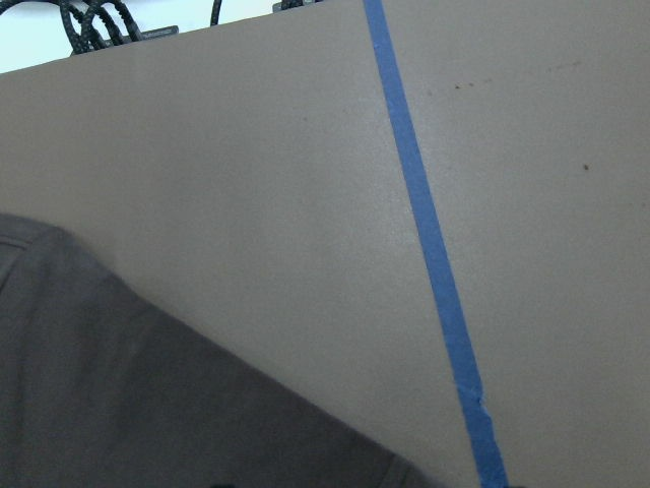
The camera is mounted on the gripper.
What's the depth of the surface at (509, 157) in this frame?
22.3 centimeters
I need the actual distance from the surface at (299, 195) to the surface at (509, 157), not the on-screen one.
10.2 centimeters
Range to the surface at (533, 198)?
21.4 centimeters
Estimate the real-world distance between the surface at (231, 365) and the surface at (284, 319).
3.0 centimeters
